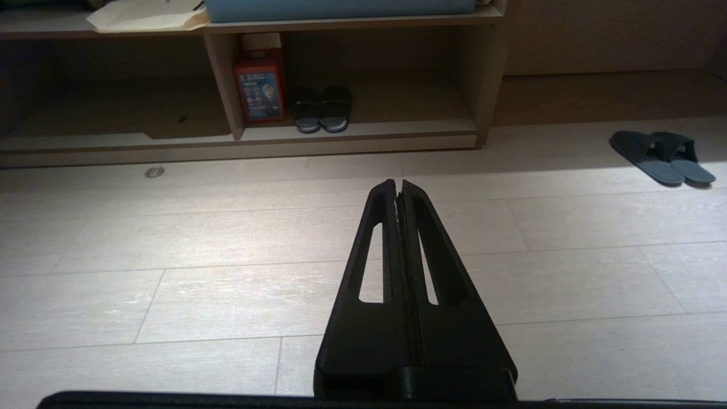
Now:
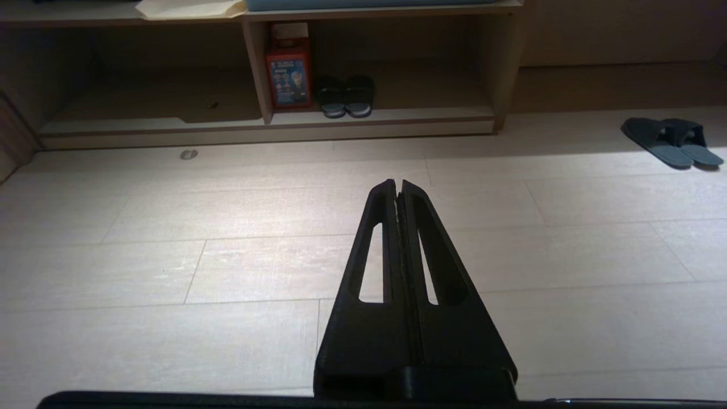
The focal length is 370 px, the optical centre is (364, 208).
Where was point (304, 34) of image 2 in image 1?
[277, 44]
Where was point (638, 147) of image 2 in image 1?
[627, 163]
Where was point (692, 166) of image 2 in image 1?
[682, 183]
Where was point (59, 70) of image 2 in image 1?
[17, 82]
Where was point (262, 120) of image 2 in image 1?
[232, 136]
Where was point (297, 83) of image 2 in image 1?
[269, 96]
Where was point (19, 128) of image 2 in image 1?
out of view
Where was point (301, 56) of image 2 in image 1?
[273, 68]
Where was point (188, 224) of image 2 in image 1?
[147, 250]
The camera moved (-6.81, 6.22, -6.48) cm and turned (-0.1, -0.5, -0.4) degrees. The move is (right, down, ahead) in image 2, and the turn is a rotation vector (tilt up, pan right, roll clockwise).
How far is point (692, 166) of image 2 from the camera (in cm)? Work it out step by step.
Same point in image 1: (682, 183)
Lens distortion: small
With the camera's turn undone = (682, 183) rotated by (0.1, 0.5, 0.4) degrees = (688, 184)
Parallax in y = 184 - 166 = 18 px
Pixels from centre = 184 - 208 = -24 px
Depth = (focal length * move down - pixels from centre * move ahead) / parallax = (370 * 6.22 - (-24) * (-6.48)) / 18 = (2301.4 - 155.52) / 18 = 2145.88 / 18 = 119.2 cm
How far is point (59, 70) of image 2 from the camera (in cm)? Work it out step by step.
Same point in image 1: (17, 82)
Lens distortion: small
With the camera's turn undone = (17, 82) rotated by (0.1, 0.5, 0.4) degrees = (24, 80)
Parallax in x = 24 - 59 = -35 px
Pixels from centre = 24 - 364 = -340 px
Depth = (focal length * move right - pixels from centre * move ahead) / parallax = (370 * (-6.81) - (-340) * (-6.48)) / (-35) = (-2519.7 - 2203.2) / (-35) = -4722.9 / (-35) = 134.9 cm
